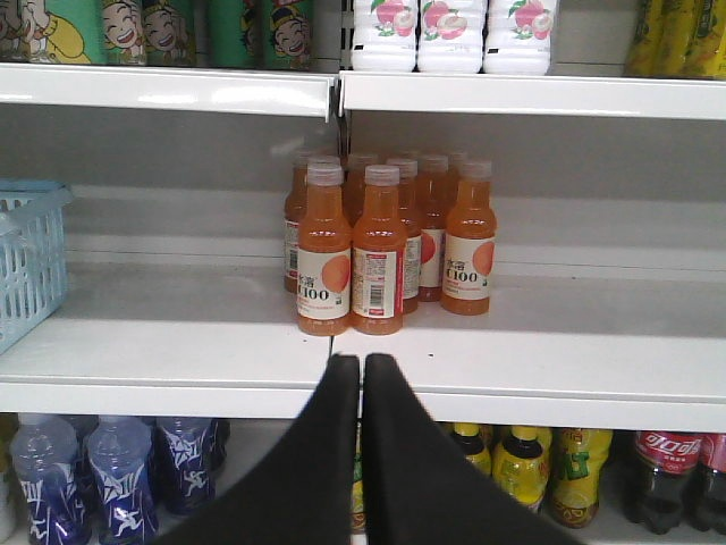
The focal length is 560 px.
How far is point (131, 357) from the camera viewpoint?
601mm

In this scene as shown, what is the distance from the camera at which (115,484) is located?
670 millimetres

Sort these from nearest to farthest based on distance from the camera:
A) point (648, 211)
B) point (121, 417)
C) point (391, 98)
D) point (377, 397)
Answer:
point (377, 397)
point (391, 98)
point (121, 417)
point (648, 211)

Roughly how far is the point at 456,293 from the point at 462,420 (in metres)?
0.203

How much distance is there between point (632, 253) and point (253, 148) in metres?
0.601

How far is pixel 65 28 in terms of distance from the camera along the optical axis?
1.592ft

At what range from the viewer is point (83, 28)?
49.3cm

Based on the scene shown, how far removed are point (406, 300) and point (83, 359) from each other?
374 mm

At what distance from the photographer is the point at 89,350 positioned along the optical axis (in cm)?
61.4

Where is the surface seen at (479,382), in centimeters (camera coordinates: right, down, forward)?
(12.1, 12.9, 57.5)

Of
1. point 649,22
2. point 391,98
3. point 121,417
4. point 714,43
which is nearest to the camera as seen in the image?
point 391,98

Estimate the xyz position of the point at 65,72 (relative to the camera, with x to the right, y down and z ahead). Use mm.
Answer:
(-235, -146, 452)

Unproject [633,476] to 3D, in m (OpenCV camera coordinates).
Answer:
(0.378, 0.305, 0.783)

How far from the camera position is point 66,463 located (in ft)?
2.201

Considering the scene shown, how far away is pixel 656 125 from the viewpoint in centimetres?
81.7

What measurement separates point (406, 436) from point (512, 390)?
512mm

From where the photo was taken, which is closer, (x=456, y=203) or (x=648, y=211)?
(x=456, y=203)

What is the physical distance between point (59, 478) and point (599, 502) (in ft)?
2.367

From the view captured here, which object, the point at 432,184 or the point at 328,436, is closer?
the point at 328,436

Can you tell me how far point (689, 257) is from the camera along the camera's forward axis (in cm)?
87.3

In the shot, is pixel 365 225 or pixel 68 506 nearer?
pixel 365 225

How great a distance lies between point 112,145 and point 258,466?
853 mm

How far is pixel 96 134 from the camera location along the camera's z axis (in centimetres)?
82.6
